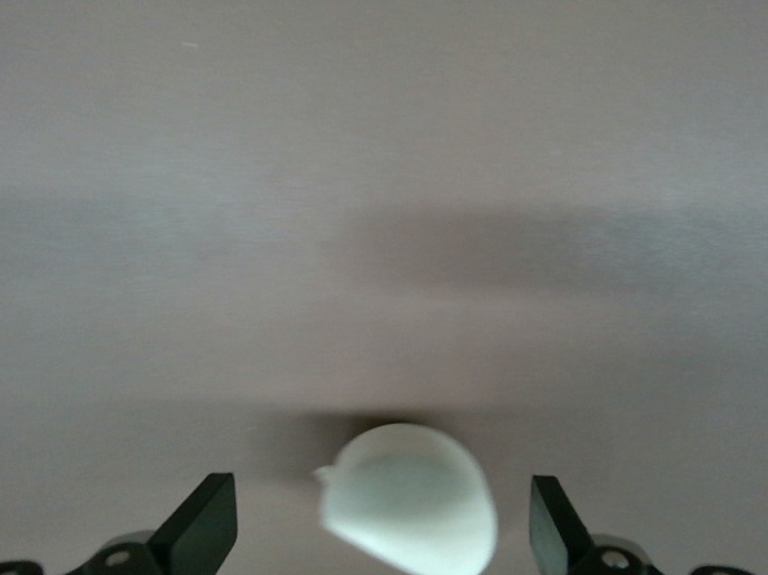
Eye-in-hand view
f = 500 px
Question: If I wanted my jaws lined up with the bun, how far would I slide sideways? Roughly is fine. Don't use digits.
Answer: right by one centimetre

Question: How far does the camera sit from the bun? Roughly is fine. Don't use digits.
Answer: seventeen centimetres

